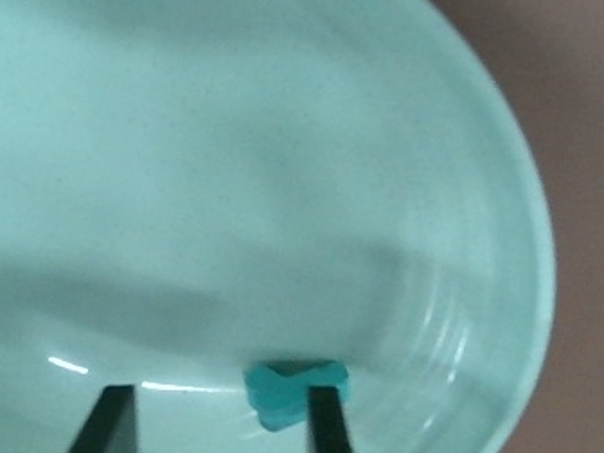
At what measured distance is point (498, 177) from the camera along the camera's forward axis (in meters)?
0.14

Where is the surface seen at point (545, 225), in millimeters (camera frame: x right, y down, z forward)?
(49, 0, 143)

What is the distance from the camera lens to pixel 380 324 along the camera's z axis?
0.598 ft

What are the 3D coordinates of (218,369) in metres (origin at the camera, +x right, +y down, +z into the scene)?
(-0.023, 0.038, 0.192)

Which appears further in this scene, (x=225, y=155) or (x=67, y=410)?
(x=67, y=410)

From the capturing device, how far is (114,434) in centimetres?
14.2

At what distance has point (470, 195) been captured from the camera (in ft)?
0.50

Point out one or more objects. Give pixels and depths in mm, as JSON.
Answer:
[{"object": "green plate", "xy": [42, 81], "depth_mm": 148}]

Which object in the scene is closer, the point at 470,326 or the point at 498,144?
the point at 498,144

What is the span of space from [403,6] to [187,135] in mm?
58

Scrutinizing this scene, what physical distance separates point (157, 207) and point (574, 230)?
10.1cm

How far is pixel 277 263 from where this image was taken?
0.573 ft

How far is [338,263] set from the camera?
0.17 metres

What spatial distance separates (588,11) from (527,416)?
0.12 m

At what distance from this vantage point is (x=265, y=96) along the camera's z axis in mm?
151

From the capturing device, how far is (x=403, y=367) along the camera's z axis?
0.19m

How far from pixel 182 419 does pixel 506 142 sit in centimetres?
12.2
